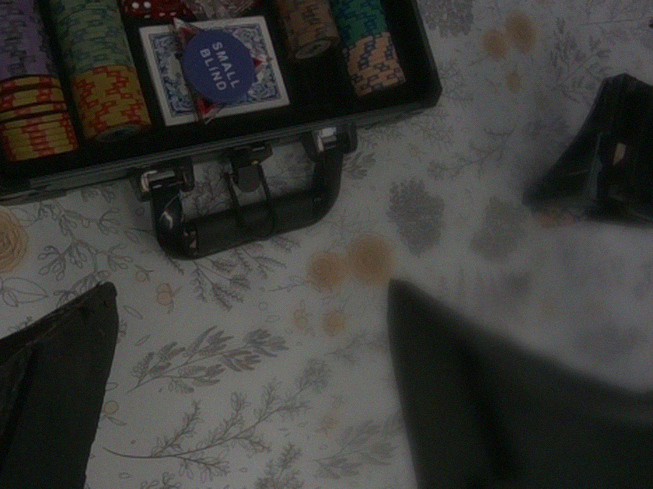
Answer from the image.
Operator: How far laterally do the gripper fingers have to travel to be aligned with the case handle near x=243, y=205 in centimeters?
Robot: My estimate is 0.7cm to the left.
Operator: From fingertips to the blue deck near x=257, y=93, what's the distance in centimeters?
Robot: Distance is 24.5cm.
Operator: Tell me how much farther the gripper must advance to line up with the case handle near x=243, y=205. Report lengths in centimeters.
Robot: I'd say 17.5cm.
